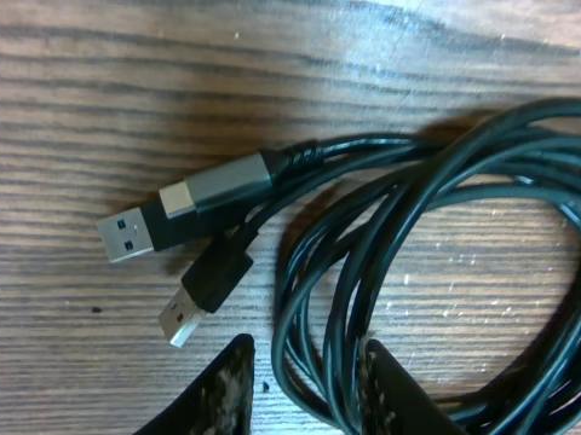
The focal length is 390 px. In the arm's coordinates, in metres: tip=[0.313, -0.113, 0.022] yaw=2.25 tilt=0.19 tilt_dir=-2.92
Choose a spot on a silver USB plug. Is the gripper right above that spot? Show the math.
Silver USB plug: at (180, 318)
Going straight down, the gripper lands at: (302, 313)
Error right in the picture ≈ -0.033 m
Error up in the picture ≈ 0.005 m
Picture right, in the arm's axes = (cos(yaw), sin(yaw)) = (cos(2.25), sin(2.25)) = (-0.628, 0.778)
Picture up, in the arm's axes = (-sin(yaw), cos(yaw)) = (-0.778, -0.628)
Move = error right * picture right + error up * picture up = -0.033 * (-0.628, 0.778) + 0.005 * (-0.778, -0.628) = (0.017, -0.029) m
Goal = tip + move = (0.313, -0.113) + (0.017, -0.029) = (0.330, -0.142) m
Distance to move = sqrt(0.017^2 + (-0.029)^2) = 0.034 m
Lined up (within 0.02 m)? 0.034 >= 0.02, so no
